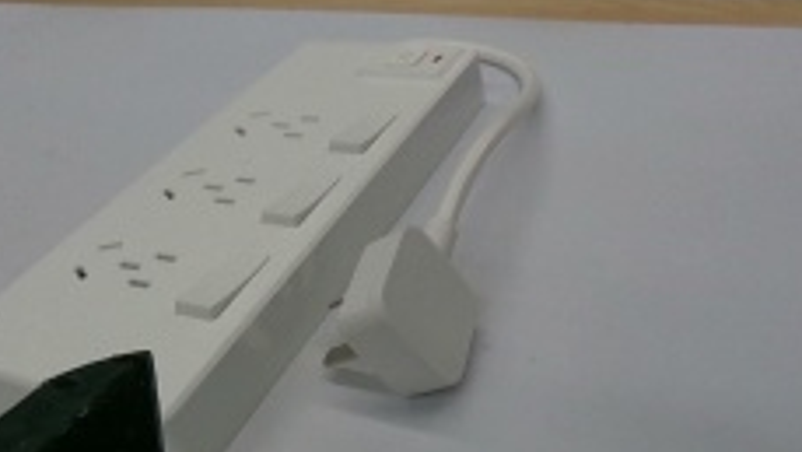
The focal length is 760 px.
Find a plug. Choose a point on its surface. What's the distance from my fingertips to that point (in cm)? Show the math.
Where the fingertips would meet: pixel (496, 373), depth ≈ 11.2 cm
Plug: pixel (408, 306), depth ≈ 19.4 cm
Forward = object depth - fingertip depth = 19.4 - 11.2 = 8.2 cm
Right of the fingertips ≈ -1.6 cm
Down from the fingertips ≈ -1.2 cm
Straight-line distance = √(forward² + right² + down²) = √(8.2² + (-1.6)² + (-1.2)²) = 8.4 cm
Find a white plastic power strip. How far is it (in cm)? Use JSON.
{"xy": [197, 278], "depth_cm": 22.0}
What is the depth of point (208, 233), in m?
0.236
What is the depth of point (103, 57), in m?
0.437
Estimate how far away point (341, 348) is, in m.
0.213
